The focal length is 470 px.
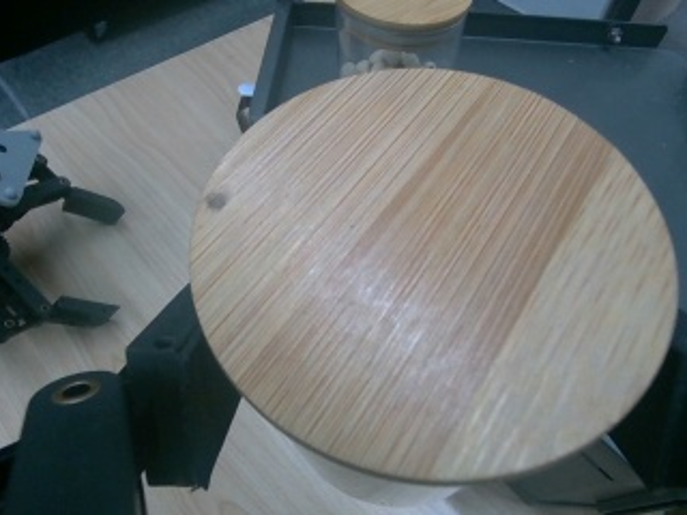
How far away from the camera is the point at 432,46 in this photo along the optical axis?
0.21 m

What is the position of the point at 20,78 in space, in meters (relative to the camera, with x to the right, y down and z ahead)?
(-0.962, -0.535, 1.429)

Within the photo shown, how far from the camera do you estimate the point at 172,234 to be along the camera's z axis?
1.243ft

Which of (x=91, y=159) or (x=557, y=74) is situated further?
(x=91, y=159)

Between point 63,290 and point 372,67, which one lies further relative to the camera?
point 63,290

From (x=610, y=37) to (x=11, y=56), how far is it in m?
1.73

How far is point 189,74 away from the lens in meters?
0.49

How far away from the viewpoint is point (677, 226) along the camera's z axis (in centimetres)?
24.0

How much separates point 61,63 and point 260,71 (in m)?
1.53

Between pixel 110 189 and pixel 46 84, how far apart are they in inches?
51.13

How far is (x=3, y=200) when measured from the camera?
25.1cm

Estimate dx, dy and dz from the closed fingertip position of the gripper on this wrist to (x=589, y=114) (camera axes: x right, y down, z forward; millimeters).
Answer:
(142, -99, 176)

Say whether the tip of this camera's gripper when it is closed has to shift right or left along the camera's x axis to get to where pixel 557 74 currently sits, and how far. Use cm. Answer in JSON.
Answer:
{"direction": "right", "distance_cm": 13.1}

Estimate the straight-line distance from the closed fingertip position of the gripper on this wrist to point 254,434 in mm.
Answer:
222

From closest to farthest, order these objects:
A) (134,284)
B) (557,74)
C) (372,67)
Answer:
(372,67), (557,74), (134,284)

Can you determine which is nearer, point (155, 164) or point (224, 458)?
point (224, 458)

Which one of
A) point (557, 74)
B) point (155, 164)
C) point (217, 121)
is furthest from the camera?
point (217, 121)

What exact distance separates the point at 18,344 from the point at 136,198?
14.0 cm

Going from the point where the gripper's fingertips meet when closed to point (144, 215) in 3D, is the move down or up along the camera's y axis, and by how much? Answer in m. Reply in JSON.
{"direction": "up", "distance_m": 0.043}

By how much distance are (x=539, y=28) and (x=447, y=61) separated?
150 millimetres

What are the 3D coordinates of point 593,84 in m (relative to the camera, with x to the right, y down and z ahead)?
(0.168, -0.116, 0.304)

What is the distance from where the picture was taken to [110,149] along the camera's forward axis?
431 millimetres

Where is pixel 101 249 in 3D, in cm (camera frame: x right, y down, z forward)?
(-18.8, -0.6, 37.1)

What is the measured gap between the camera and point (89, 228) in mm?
383

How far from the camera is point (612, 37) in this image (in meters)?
0.32

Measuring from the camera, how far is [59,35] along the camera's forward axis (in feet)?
4.95

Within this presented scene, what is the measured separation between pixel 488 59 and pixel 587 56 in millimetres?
72
